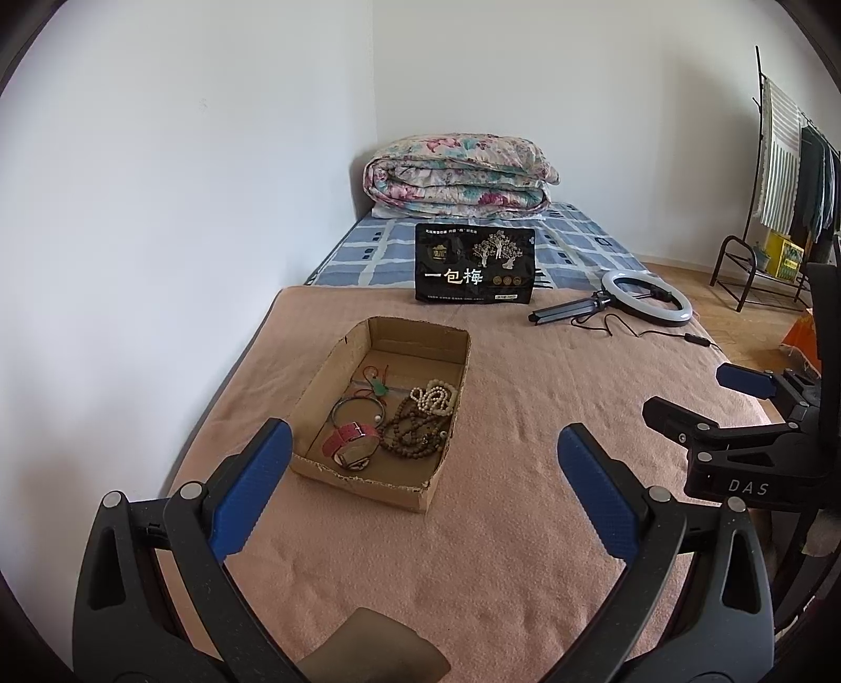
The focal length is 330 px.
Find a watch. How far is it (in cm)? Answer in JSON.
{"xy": [351, 442], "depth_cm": 31.7}
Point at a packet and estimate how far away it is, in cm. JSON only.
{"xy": [474, 265], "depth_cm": 60.7}
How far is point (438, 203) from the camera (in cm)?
116.1
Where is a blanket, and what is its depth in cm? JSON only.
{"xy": [526, 400], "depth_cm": 42.9}
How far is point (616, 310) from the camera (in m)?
0.615
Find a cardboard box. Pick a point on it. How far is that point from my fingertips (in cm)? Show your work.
Where the fingertips would meet: at (421, 415), depth ≈ 13.1 cm
Cardboard box: at (337, 400), depth ≈ 42.7 cm
Ahead = object depth - fingertip depth = 42.7 - 13.1 = 29.6 cm
Right of the fingertips ≈ -11.6 cm
Down from the fingertips ≈ 6.0 cm
Straight-line distance = √(ahead² + right² + down²) = √(29.6² + (-11.6)² + 6.0²) = 32.4 cm
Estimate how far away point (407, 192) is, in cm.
112.7
